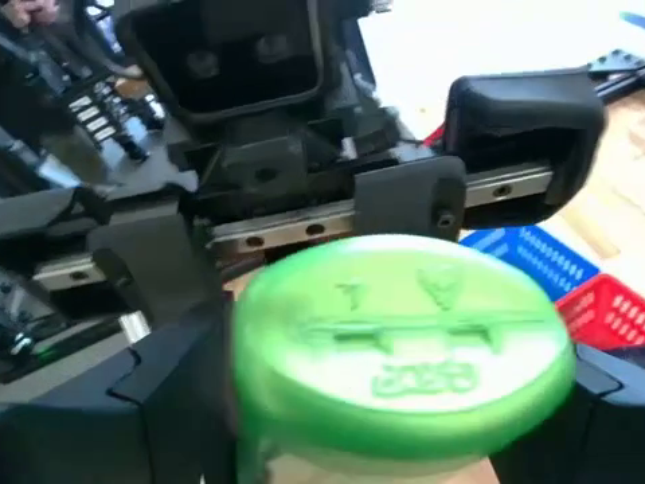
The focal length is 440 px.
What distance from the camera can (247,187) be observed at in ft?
0.42

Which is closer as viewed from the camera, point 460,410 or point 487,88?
point 460,410

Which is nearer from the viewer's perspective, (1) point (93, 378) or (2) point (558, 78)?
(1) point (93, 378)

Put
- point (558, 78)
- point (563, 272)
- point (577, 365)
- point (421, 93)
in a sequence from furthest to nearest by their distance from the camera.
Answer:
point (421, 93)
point (563, 272)
point (558, 78)
point (577, 365)

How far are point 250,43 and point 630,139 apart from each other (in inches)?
23.40

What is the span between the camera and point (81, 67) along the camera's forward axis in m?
1.48

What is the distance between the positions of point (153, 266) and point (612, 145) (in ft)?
1.98

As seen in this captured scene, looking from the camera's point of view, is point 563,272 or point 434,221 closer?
point 434,221

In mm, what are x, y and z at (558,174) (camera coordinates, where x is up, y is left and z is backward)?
(21, -72, -137)

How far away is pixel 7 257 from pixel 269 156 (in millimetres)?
83

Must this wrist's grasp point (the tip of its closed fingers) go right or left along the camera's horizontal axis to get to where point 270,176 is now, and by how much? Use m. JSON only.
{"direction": "left", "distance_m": 0.021}

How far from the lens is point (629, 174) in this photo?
1.689 ft

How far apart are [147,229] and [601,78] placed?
2.279 ft

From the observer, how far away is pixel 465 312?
0.07m

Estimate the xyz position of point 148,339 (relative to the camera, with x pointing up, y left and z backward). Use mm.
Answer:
(-17, 31, -77)

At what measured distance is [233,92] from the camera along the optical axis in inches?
4.63

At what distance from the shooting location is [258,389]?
62 millimetres

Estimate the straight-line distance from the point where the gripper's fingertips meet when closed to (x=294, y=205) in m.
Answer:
0.04

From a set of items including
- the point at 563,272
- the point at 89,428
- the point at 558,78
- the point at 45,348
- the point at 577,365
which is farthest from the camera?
the point at 45,348

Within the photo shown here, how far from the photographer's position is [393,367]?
5.8 centimetres

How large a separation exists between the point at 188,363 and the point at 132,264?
5.6cm

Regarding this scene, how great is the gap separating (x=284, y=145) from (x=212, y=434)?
7.5 centimetres

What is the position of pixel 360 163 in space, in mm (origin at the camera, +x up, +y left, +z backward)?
(23, -11, -126)

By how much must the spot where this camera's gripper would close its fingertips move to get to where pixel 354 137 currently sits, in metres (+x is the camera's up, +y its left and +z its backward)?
(0.049, -0.003, -0.020)

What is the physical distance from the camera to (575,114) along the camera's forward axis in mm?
117

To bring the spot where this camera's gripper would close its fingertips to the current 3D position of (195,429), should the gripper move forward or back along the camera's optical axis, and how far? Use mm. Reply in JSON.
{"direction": "back", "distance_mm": 31}

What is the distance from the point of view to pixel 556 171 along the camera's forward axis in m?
0.14
